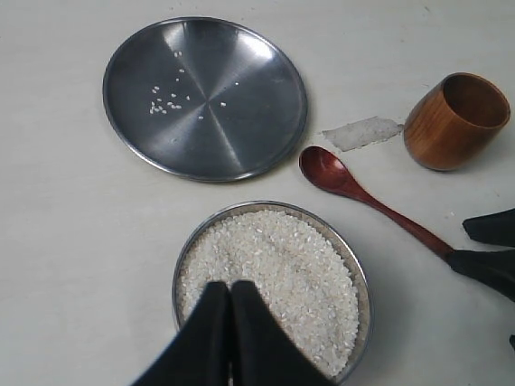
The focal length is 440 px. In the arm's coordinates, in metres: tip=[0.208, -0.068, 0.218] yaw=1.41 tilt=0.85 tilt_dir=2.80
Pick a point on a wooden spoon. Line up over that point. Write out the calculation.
Wooden spoon: pixel (323, 169)
Where the gripper would land: (162, 383)
Error right in the picture: about 0.143 m
Error up in the picture: about 0.193 m
Picture right, in the arm's axes = (cos(yaw), sin(yaw)) = (cos(1.41), sin(1.41)) = (0.160, 0.987)
Picture up, in the arm's axes = (-sin(yaw), cos(yaw)) = (-0.987, 0.160)
Move = error right * picture right + error up * picture up = 0.143 * (0.160, 0.987) + 0.193 * (-0.987, 0.160) = (-0.168, 0.172) m
New position = tip + move = (0.208, -0.068) + (-0.168, 0.172) = (0.040, 0.104) m
Distance to move = sqrt((-0.168)^2 + 0.172^2) = 0.240 m
Lined up before moving (within 0.02 m)? 0.240 >= 0.02, so no
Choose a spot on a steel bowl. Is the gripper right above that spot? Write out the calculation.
Steel bowl: pixel (248, 207)
Where the gripper would land: (162, 383)
Error right in the picture: about 0.052 m
Error up in the picture: about 0.118 m
Picture right, in the arm's axes = (cos(yaw), sin(yaw)) = (cos(1.41), sin(1.41)) = (0.160, 0.987)
Picture up, in the arm's axes = (-sin(yaw), cos(yaw)) = (-0.987, 0.160)
Move = error right * picture right + error up * picture up = 0.052 * (0.160, 0.987) + 0.118 * (-0.987, 0.160) = (-0.108, 0.070) m
New position = tip + move = (0.208, -0.068) + (-0.108, 0.070) = (0.100, 0.002) m
Distance to move = sqrt((-0.108)^2 + 0.070^2) = 0.129 m
Lined up (within 0.02 m)? 0.129 >= 0.02, so no
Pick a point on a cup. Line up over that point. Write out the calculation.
Cup: pixel (457, 117)
Where the gripper would land: (162, 383)
Error right in the picture: about 0.239 m
Error up in the picture: about 0.214 m
Picture right, in the arm's axes = (cos(yaw), sin(yaw)) = (cos(1.41), sin(1.41)) = (0.160, 0.987)
Picture up, in the arm's axes = (-sin(yaw), cos(yaw)) = (-0.987, 0.160)
Move = error right * picture right + error up * picture up = 0.239 * (0.160, 0.987) + 0.214 * (-0.987, 0.160) = (-0.173, 0.270) m
New position = tip + move = (0.208, -0.068) + (-0.173, 0.270) = (0.035, 0.202) m
Distance to move = sqrt((-0.173)^2 + 0.270^2) = 0.321 m
Lined up before moving (within 0.02 m)? 0.321 >= 0.02, so no
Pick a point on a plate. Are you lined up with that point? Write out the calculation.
Plate: pixel (204, 98)
Where the gripper would land: (162, 383)
Error right in the picture: about 0.026 m
Error up in the picture: about 0.266 m
Picture right, in the arm's axes = (cos(yaw), sin(yaw)) = (cos(1.41), sin(1.41)) = (0.160, 0.987)
Picture up, in the arm's axes = (-sin(yaw), cos(yaw)) = (-0.987, 0.160)
Move = error right * picture right + error up * picture up = 0.026 * (0.160, 0.987) + 0.266 * (-0.987, 0.160) = (-0.258, 0.068) m
New position = tip + move = (0.208, -0.068) + (-0.258, 0.068) = (-0.050, 0.000) m
Distance to move = sqrt((-0.258)^2 + 0.068^2) = 0.267 m
Lined up (within 0.02 m)? 0.267 >= 0.02, so no
